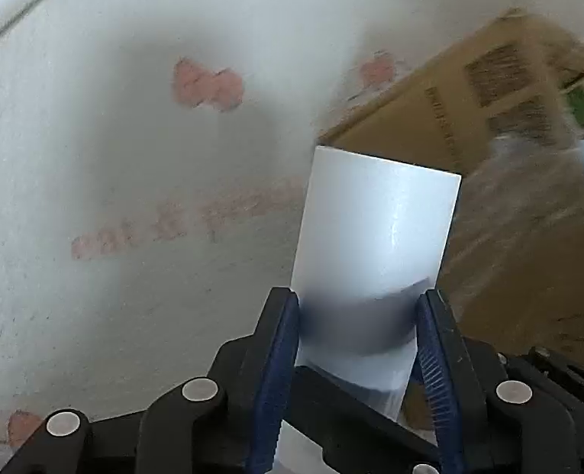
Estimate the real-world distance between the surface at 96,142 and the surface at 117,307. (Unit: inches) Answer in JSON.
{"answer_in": 3.9}

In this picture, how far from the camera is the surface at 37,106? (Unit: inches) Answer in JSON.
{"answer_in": 9.8}

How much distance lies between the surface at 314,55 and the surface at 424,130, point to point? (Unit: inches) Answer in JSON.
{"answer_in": 6.3}

